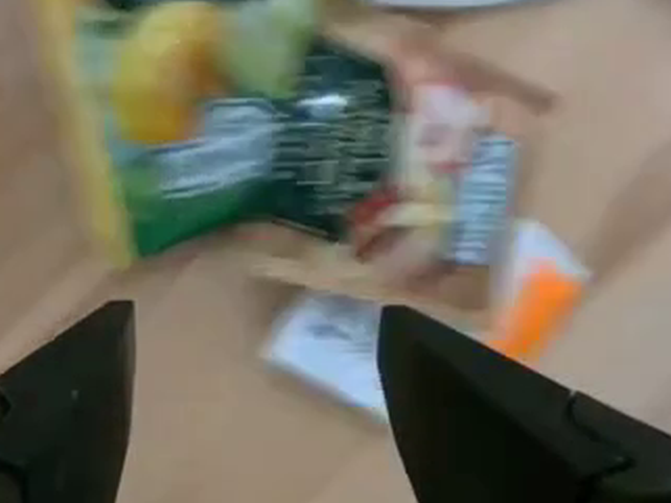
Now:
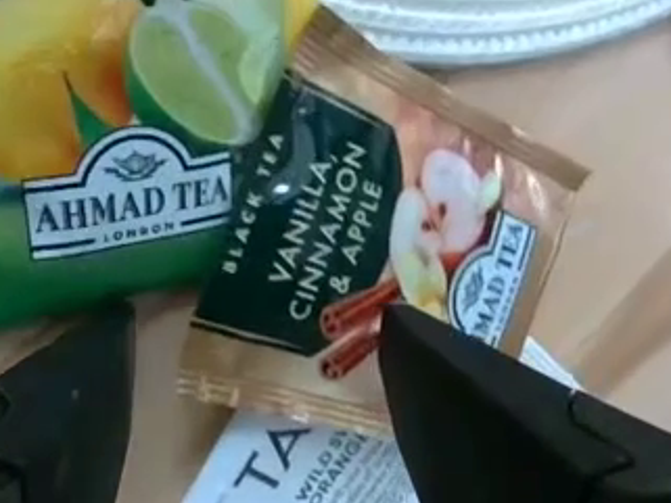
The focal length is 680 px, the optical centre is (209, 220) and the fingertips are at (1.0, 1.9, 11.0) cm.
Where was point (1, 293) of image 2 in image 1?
[164, 224]
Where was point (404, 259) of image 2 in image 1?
[414, 169]
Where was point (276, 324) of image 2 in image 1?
[325, 218]
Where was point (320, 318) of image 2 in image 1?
[354, 213]
